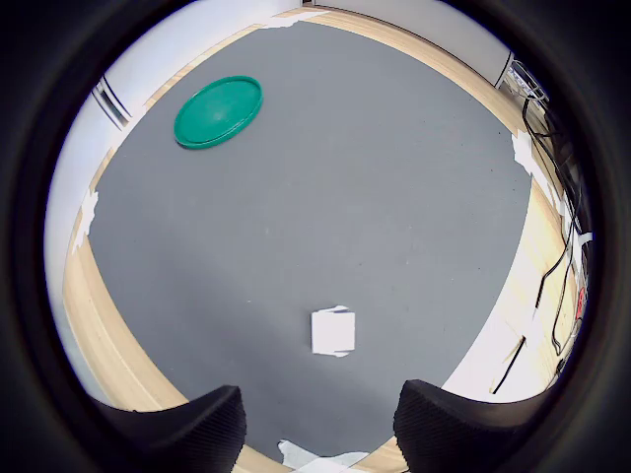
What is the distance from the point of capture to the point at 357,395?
15.3 cm

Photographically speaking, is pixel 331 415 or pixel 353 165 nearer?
pixel 331 415

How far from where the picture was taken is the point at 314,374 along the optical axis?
157 millimetres

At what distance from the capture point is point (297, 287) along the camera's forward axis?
0.169m

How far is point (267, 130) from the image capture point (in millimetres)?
193

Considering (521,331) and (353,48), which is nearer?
(521,331)

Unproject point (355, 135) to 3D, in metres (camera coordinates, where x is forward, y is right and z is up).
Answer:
(0.189, 0.027, 0.079)

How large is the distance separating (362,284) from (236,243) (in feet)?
0.274

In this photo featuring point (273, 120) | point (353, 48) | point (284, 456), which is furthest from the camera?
point (353, 48)

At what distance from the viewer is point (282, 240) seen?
0.175m

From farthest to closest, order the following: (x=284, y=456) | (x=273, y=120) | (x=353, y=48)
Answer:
(x=353, y=48) > (x=273, y=120) > (x=284, y=456)

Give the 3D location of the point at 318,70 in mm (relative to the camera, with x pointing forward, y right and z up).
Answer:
(207, 0, 162)

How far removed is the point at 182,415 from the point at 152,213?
0.185 metres

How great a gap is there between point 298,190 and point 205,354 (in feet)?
0.424

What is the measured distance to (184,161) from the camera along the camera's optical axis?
7.53 inches

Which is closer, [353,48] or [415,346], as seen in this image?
[415,346]

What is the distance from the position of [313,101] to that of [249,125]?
0.177 feet

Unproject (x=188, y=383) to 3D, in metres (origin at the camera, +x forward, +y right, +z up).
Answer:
(0.156, -0.097, -0.105)

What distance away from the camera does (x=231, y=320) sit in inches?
6.51

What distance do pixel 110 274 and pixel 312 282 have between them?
0.622 ft

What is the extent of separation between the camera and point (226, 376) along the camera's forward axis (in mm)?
157

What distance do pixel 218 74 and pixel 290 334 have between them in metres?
0.259

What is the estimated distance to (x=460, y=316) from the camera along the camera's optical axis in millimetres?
160
